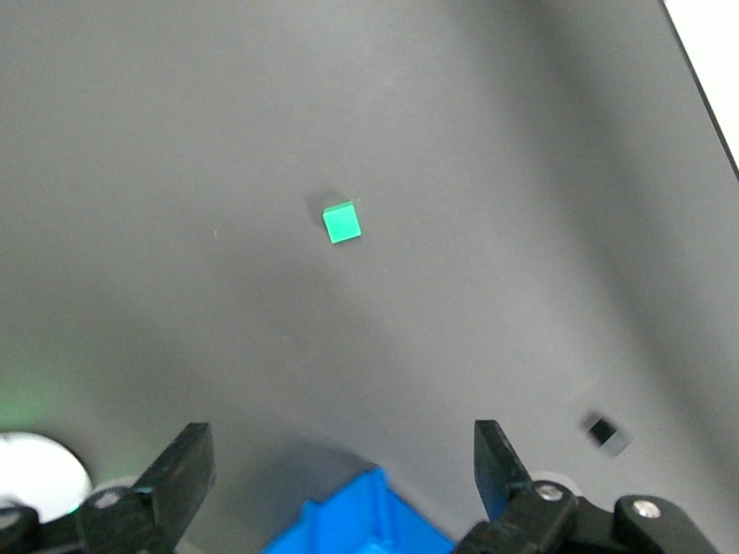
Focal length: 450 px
Query: lateral/vertical alignment correction for the green cube
Answer in centimeters. No need to be exact. Return JSON. Positive means right and up.
Result: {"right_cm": -3, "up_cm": 10}
Query: if the hand moves 19 cm straight ahead, does it still fall short of the green cube
Return JSON.
Result: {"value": true}
